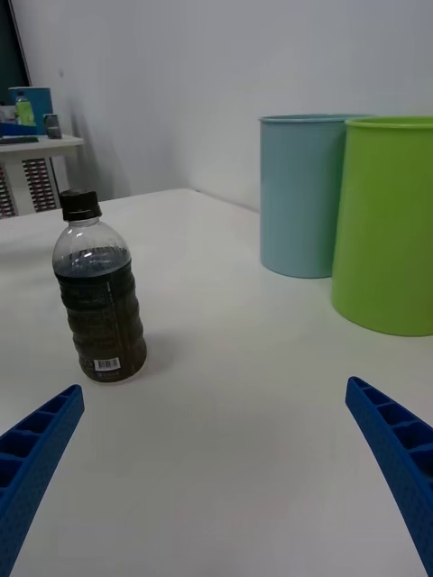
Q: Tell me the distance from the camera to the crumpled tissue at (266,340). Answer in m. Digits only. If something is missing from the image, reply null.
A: null
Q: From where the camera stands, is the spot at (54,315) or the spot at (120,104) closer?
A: spot at (54,315)
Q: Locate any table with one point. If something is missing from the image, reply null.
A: (234,451)
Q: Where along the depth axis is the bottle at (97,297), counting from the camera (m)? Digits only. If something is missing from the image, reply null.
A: 0.303
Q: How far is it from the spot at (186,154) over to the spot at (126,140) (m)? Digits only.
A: 0.502
